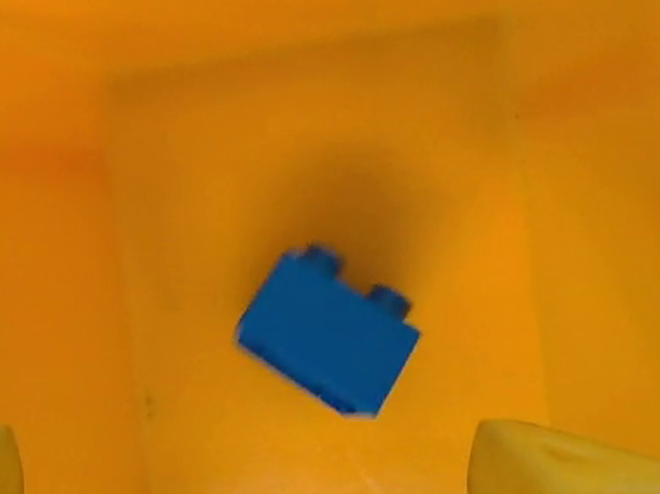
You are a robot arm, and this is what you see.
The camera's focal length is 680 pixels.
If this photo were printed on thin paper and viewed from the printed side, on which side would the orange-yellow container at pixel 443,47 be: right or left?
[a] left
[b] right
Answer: b
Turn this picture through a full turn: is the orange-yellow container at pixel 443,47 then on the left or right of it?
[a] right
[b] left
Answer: a
